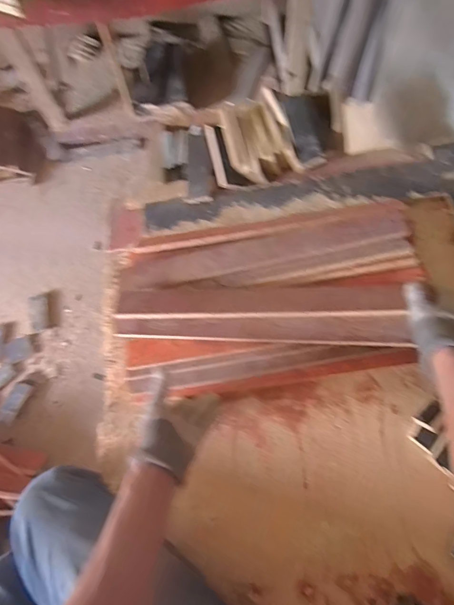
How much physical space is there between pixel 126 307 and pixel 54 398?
881 mm

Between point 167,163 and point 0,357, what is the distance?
102.5cm

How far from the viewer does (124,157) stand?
1747 mm

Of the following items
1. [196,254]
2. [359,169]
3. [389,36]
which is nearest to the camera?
[196,254]

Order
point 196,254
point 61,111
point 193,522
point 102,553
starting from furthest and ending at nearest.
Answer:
1. point 61,111
2. point 196,254
3. point 193,522
4. point 102,553

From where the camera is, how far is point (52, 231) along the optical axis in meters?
1.650

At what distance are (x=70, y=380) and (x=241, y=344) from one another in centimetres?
96.4

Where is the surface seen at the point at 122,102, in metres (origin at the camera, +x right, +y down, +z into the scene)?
(-0.467, -0.889, 1.631)

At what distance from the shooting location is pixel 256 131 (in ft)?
2.544

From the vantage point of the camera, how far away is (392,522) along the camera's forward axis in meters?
0.531

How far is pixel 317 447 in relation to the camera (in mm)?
574

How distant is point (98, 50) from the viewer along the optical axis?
177.7 cm

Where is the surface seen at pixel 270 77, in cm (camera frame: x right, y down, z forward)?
(19.3, -99.8, 162.3)

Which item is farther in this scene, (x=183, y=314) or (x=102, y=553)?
(x=183, y=314)

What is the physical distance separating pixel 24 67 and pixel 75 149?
34.8 centimetres

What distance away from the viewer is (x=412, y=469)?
21.63 inches

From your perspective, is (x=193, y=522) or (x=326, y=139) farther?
(x=326, y=139)

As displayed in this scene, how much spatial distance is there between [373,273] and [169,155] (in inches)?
19.87

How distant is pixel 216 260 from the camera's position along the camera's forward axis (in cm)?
65.2

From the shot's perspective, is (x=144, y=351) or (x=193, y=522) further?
(x=144, y=351)

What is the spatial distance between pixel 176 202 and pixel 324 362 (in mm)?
436

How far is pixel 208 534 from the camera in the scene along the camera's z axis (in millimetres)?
538

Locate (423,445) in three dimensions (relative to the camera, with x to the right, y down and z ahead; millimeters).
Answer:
(301, 218, 559)
